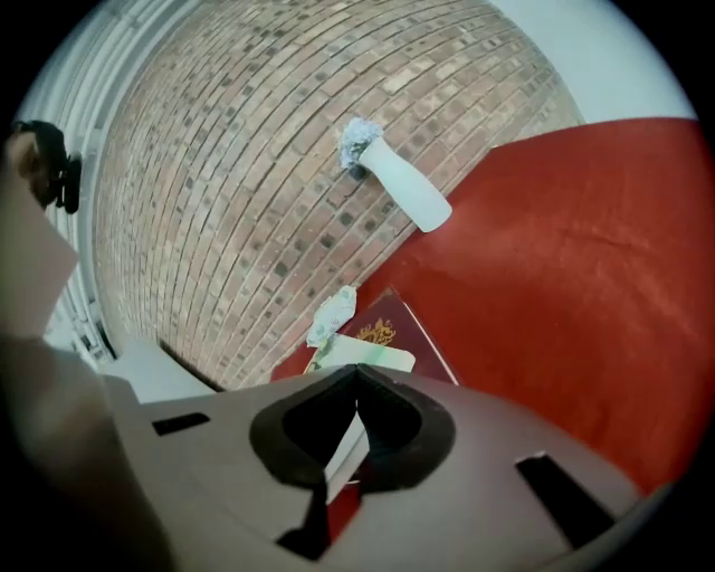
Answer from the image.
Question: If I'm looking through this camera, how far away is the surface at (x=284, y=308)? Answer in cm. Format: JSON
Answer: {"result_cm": 57.9}

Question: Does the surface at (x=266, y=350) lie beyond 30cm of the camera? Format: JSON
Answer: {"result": true}

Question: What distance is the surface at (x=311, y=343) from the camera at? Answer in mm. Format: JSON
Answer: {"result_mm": 466}

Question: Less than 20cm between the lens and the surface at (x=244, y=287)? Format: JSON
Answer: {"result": false}

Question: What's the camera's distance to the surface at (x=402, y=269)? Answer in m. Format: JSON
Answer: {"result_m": 0.377}

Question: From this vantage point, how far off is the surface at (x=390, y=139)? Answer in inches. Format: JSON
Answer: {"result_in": 14.8}

